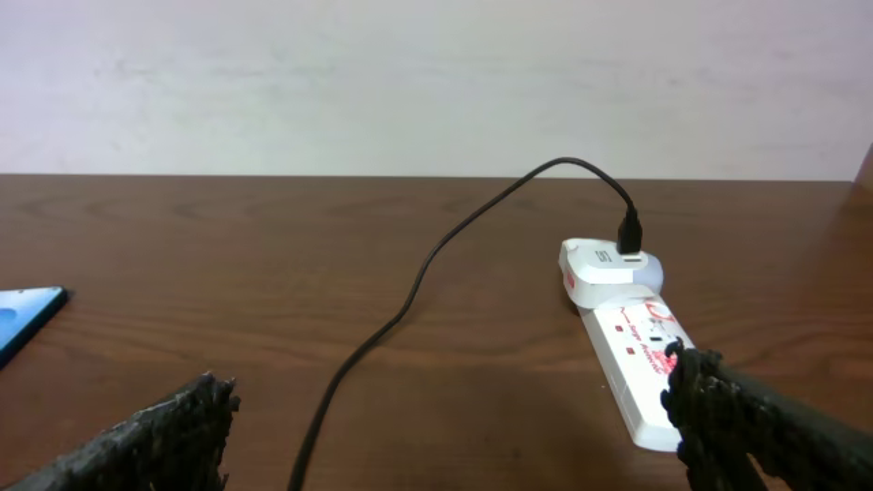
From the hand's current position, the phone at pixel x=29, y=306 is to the left.
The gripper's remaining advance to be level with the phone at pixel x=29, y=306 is 23.7 centimeters.
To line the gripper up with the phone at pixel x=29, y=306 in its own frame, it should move 33.9 centimeters left and 12.9 centimeters down.
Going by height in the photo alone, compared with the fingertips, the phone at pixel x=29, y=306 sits higher.
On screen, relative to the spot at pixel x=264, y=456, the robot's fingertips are higher.
